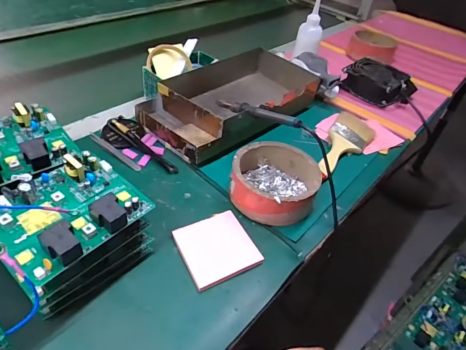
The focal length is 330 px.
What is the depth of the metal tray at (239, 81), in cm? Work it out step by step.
Edge pixels: (160, 140), (298, 65)
Physical size ≈ 29.5 cm
Size in pixels = sqrt((298 - 160)^2 + (140 - 65)^2) = 157 px
Depth = focal length * physical size / size in pixels = 330 * 29.5 / 157 = 62.0 cm
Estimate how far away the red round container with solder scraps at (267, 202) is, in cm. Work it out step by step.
Edge pixels: (229, 183), (321, 183)
Physical size ≈ 13.1 cm
Size in pixels = 321 - 229 = 92 px
Depth = focal length * physical size / size in pixels = 330 * 13.1 / 92 = 47.0 cm
